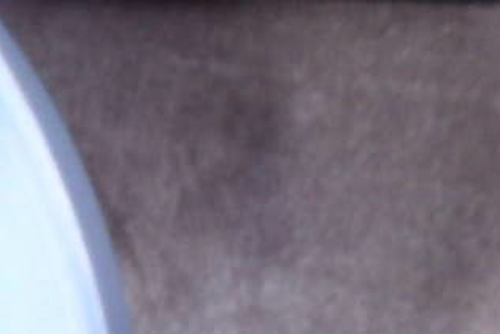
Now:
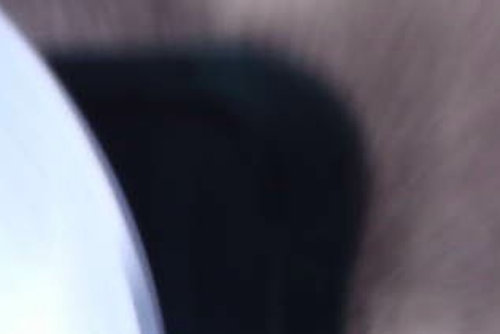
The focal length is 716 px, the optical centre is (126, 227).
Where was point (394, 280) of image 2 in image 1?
out of view
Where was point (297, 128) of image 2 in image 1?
out of view
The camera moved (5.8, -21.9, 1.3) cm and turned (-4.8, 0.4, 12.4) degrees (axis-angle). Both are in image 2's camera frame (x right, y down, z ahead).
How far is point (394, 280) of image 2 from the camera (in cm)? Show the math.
Same point in image 1: out of view, so can't triangulate
Estimated depth ≈ 13.0 cm
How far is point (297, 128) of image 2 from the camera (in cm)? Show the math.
Same point in image 1: out of view, so can't triangulate
Estimated depth ≈ 13.3 cm
